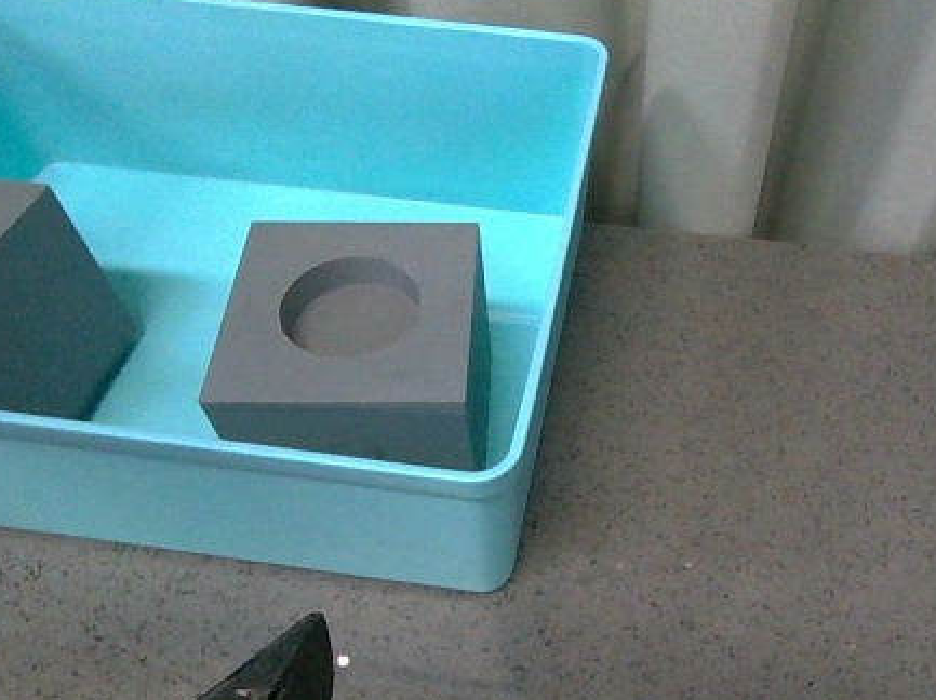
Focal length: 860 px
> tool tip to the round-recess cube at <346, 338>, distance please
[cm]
24.7
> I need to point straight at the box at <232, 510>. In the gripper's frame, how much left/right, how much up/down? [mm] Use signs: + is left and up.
(133, -96)
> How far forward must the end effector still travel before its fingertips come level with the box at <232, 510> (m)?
0.165
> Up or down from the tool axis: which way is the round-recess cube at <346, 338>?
down
